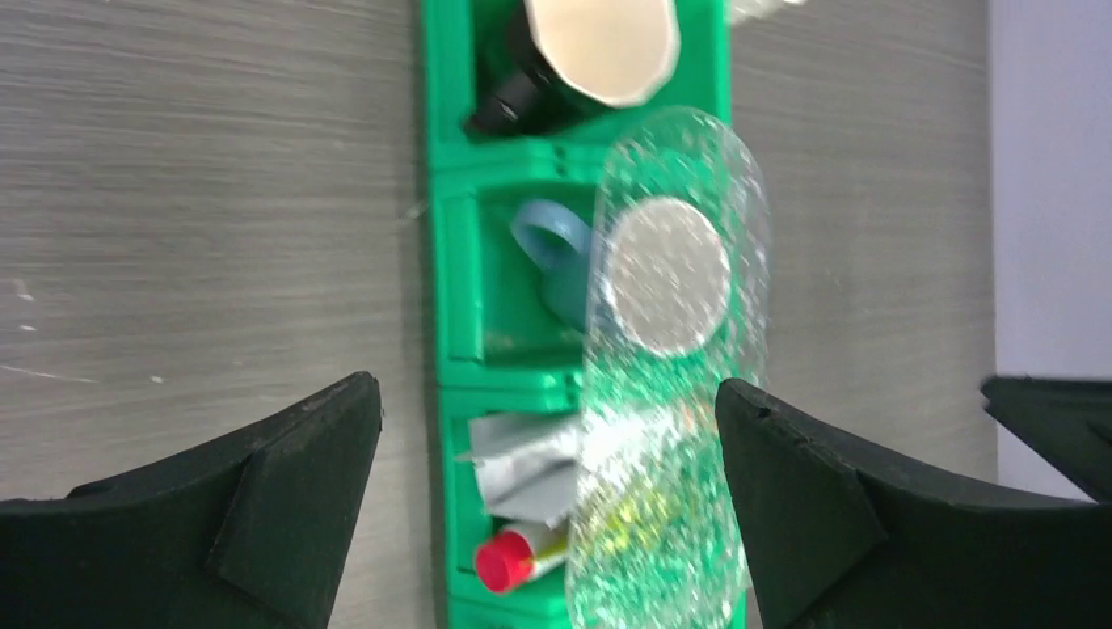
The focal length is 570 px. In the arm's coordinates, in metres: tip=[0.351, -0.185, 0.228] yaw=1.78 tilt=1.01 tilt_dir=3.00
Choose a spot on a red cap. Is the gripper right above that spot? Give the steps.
Red cap: at (504, 556)
Spot straight below the gripper: (382, 363)
Offset right in the image ≈ 0.049 m
Offset up in the image ≈ -0.099 m
Image right, in the arm's axes = (cos(yaw), sin(yaw)) = (cos(1.78), sin(1.78)) = (-0.208, 0.978)
Image up, in the arm's axes = (-sin(yaw), cos(yaw)) = (-0.978, -0.208)
Move = offset right · image right + offset up · image up = 0.049 · (-0.208, 0.978) + (-0.099) · (-0.978, -0.208) = (0.087, 0.069) m
New position = tip + move = (0.351, -0.185) + (0.087, 0.069) = (0.438, -0.116) m
Length of the move = √(0.087² + 0.069²) = 0.111 m
Lined up (within 0.02 m)? 0.111 ≥ 0.02, so no
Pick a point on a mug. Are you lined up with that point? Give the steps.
Mug: at (581, 55)
Spot straight below the gripper: (382, 363)
Offset right in the image ≈ 0.065 m
Offset up in the image ≈ 0.147 m
Image right, in the arm's axes = (cos(yaw), sin(yaw)) = (cos(1.78), sin(1.78)) = (-0.208, 0.978)
Image up, in the arm's axes = (-sin(yaw), cos(yaw)) = (-0.978, -0.208)
Move = offset right · image right + offset up · image up = 0.065 · (-0.208, 0.978) + 0.147 · (-0.978, -0.208) = (-0.157, 0.033) m
New position = tip + move = (0.351, -0.185) + (-0.157, 0.033) = (0.194, -0.152) m
Length of the move = √((-0.157)² + 0.033²) = 0.160 m
Lined up (within 0.02 m)? 0.160 ≥ 0.02, so no
